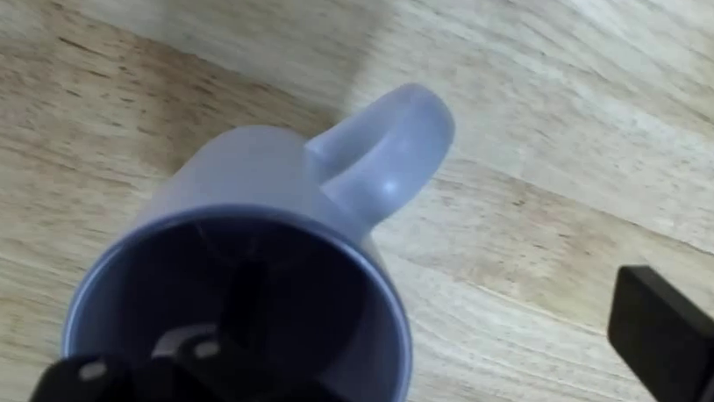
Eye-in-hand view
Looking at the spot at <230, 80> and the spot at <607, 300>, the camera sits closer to the spot at <230, 80>.
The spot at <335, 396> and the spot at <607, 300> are 243 mm apart.
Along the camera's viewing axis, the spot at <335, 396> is 94 mm out.
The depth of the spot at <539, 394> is 319 mm.
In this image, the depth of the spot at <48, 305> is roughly 281 mm.
